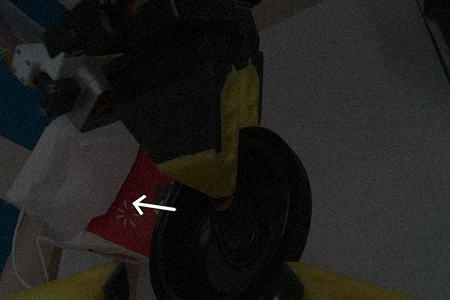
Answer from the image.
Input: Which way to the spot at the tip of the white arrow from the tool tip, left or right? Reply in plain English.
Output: Horizontally, the spot at the tip of the white arrow is offset from the gripper to the left.
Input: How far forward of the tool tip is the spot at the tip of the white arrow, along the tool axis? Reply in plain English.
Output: Projected onto the approach axis, the distance from the fingertips to the spot at the tip of the white arrow comes to 156 mm.
